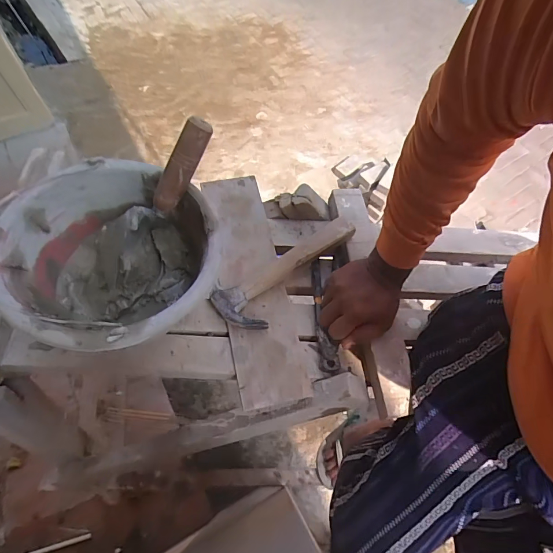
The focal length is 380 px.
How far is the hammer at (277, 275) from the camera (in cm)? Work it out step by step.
Edges: (216, 312), (355, 230)
Physical size across the view ≈ 25.1 cm
Size in pixels = √((355 − 216)² + (312 − 230)²) = 161 px
Depth = focal length × physical size / size in pixels = 380 × 25.1 / 161 = 59.2 cm
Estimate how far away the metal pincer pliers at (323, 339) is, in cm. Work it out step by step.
Edges: (321, 259), (330, 374)
Physical size across the view ≈ 18.0 cm
Size in pixels = √((330 − 321)² + (374 − 259)²) = 115 px
Depth = focal length × physical size / size in pixels = 380 × 18.0 / 115 = 59.5 cm
